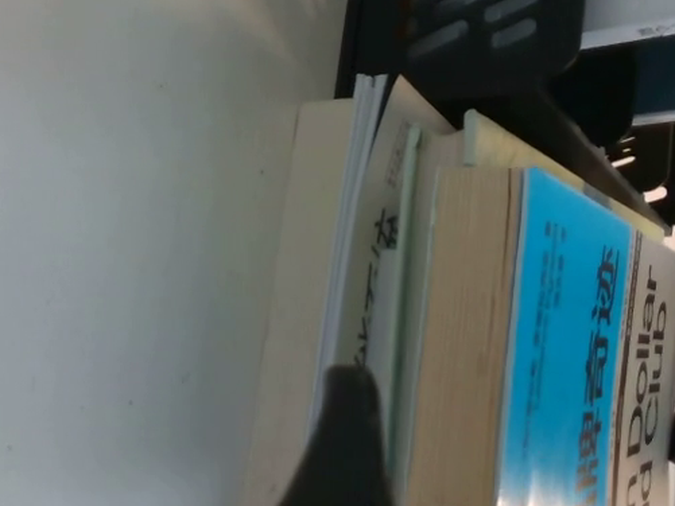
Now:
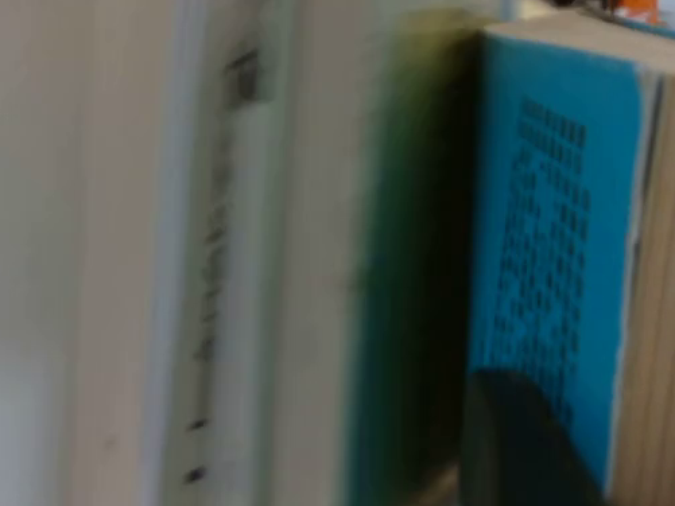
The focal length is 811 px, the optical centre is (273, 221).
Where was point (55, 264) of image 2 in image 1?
[262, 349]
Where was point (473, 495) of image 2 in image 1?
on the gripper
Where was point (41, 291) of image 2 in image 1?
[250, 366]
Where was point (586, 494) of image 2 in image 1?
on the gripper
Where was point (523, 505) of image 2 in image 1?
on the gripper
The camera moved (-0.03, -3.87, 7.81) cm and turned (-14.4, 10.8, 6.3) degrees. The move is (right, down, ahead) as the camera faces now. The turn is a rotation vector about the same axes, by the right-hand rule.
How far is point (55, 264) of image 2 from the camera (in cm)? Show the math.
Same point in image 1: (262, 349)
Lens distortion: small
Corrected for the turn = (262, 349) rotated by (14.4, -10.8, -6.3) degrees = (110, 153)
Shift in y = 153 − 264 = -111 px
Pixels from centre = 153 − 221 = -68 px
Depth = (focal length × move down − pixels from centre × move ahead) ÷ shift = (811 × (-3.87) − (-68) × 7.81) ÷ (-111) = (-3138.57 − (-531.08)) ÷ (-111) = -2607.49 ÷ (-111) = 23.5 cm
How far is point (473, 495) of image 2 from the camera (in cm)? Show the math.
Same point in image 1: it moves with the camera, so can't triangulate
Depth ≈ 10.1 cm
